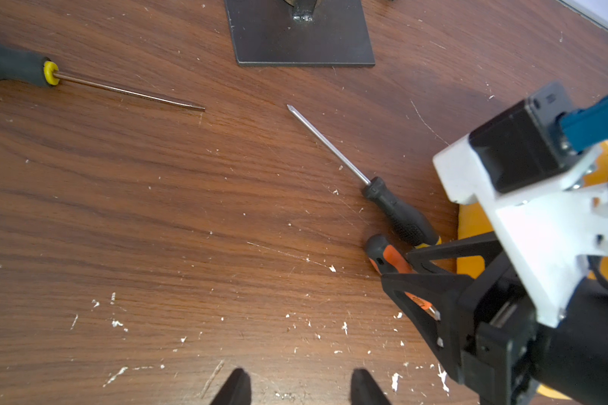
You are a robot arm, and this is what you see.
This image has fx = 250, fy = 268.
**Question:** Estimate the distance from the fingertips to the orange-handled screwdriver at (386, 258). Report lengths in inches.
**Answer:** 5.9

**Question:** What is the fingertip distance to the yellow butt at (397, 215) (inches)?
**Answer:** 7.1

